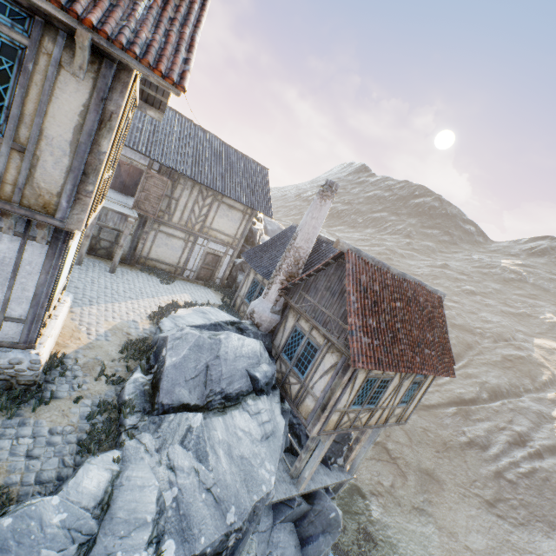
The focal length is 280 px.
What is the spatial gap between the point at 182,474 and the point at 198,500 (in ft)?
2.01

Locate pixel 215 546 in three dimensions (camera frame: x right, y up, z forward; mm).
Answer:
(-1140, -4866, 5031)

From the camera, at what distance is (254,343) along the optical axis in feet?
34.0

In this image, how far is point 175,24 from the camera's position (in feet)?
16.3

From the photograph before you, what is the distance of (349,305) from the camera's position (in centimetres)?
874

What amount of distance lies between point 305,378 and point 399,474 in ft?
64.0

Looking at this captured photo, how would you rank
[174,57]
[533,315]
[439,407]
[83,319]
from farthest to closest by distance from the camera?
[533,315]
[439,407]
[83,319]
[174,57]

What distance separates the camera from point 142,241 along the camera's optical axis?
15.6m

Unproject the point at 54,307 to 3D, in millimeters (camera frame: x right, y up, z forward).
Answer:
(-5909, -769, 7344)

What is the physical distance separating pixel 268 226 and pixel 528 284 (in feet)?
216

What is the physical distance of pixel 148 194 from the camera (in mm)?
14547

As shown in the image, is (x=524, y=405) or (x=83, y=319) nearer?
(x=83, y=319)

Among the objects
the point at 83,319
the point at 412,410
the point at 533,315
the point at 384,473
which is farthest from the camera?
the point at 533,315

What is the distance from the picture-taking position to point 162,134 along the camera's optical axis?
14.8 m

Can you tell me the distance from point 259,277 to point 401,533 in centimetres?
1965

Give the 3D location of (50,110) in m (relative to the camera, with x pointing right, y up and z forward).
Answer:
(-3.57, 2.63, 4.37)

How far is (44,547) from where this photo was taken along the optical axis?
3.91m

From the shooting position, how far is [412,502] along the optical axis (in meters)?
20.7

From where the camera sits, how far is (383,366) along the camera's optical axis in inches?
348

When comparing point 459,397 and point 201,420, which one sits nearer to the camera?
point 201,420

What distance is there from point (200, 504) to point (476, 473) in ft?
93.7

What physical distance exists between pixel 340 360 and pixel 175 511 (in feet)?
18.6
